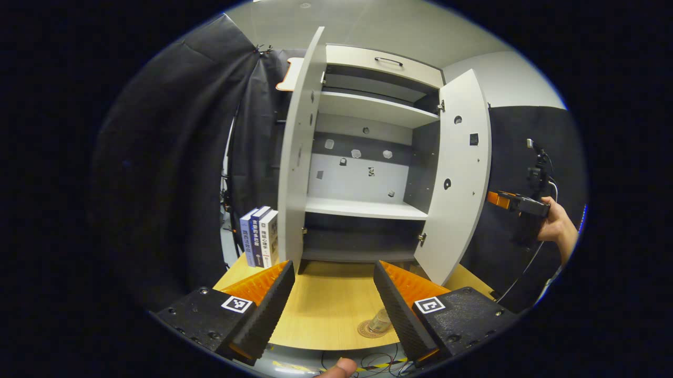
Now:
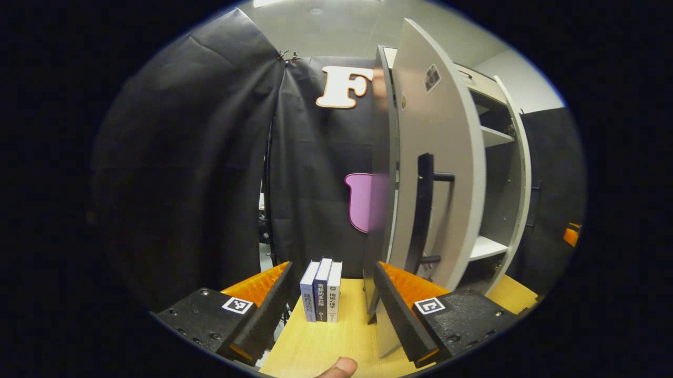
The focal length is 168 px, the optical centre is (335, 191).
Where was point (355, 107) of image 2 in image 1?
hidden
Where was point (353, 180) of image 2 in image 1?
hidden
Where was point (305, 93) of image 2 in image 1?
[271, 79]
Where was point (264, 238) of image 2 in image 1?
[224, 191]
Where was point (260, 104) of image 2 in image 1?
[233, 88]
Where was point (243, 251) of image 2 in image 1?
[208, 201]
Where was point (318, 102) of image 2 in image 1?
[278, 86]
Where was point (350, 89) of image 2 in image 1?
hidden
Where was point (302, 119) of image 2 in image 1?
[264, 100]
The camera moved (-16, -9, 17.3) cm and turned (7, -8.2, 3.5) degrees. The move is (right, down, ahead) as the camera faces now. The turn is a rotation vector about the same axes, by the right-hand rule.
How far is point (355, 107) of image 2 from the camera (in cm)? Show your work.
Match in image 1: hidden, so can't triangulate
Depth ≈ 65.1 cm
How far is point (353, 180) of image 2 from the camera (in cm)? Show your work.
Match in image 1: hidden, so can't triangulate
Depth ≈ 69.8 cm
